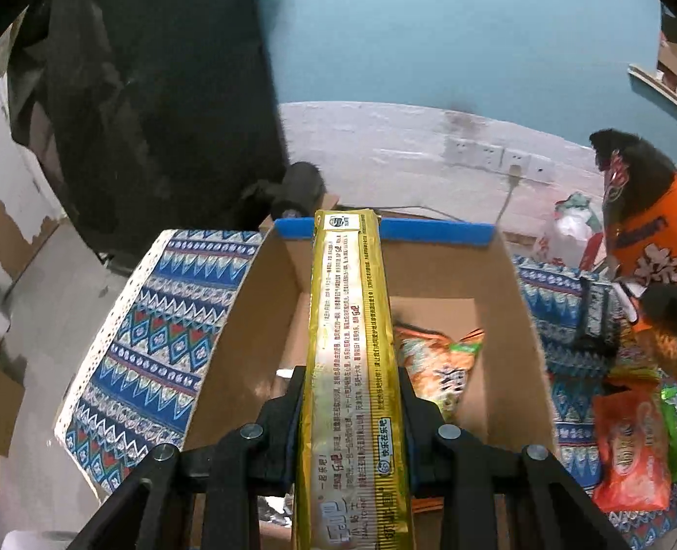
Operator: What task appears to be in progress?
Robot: Packing snacks into a box
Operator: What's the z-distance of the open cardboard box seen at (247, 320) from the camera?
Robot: Around 9.7 inches.
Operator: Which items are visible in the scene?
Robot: A gripper, a long gold packet, an open cardboard box, several snack bags, a patterned cloth and wall sockets are visible.
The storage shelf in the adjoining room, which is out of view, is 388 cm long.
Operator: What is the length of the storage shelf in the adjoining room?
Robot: The storage shelf in the adjoining room is 388 cm long.
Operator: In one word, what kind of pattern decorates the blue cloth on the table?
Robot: Geometric
